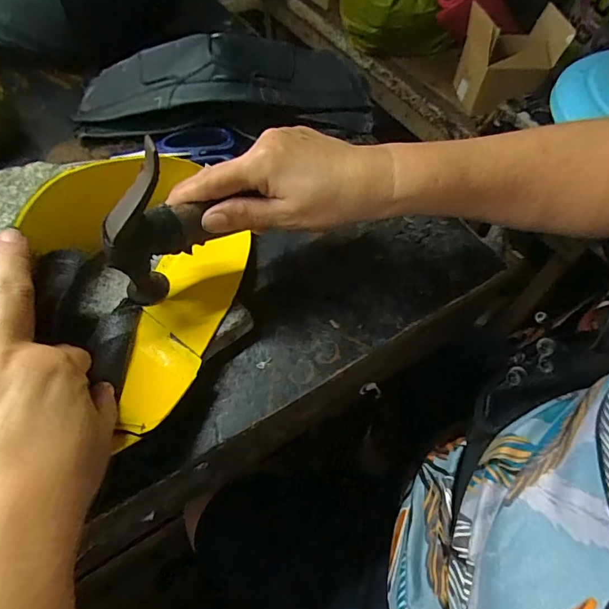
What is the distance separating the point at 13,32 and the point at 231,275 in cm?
41.1

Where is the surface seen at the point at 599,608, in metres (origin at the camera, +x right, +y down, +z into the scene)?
(0.127, 0.131, 0.192)

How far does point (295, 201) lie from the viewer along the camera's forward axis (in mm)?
273

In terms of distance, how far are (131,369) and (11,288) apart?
93mm

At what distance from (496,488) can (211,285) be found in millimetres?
242

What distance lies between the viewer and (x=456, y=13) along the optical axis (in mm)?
932

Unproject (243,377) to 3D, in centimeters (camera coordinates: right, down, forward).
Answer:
(-4.3, 5.2, 31.3)

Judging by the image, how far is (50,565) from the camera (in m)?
0.153

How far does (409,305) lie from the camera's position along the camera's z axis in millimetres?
349

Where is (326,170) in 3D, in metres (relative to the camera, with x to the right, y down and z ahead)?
(0.013, -0.081, 0.269)

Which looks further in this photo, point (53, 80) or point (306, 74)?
point (53, 80)

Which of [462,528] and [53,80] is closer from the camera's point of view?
[462,528]

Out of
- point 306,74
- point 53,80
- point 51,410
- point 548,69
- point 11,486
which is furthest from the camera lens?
point 548,69

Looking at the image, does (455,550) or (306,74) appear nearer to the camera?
(455,550)

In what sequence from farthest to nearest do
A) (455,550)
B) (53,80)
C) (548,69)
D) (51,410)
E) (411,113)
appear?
1. (411,113)
2. (548,69)
3. (53,80)
4. (455,550)
5. (51,410)

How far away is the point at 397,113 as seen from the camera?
1.042 m

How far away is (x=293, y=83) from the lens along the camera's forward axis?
0.447 m

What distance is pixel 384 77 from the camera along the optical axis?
1035 millimetres

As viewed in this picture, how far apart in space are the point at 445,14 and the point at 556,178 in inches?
33.02

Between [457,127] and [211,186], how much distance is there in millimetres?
855

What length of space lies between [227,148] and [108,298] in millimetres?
200

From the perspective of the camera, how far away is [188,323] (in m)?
0.311

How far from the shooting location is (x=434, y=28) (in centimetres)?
98.3
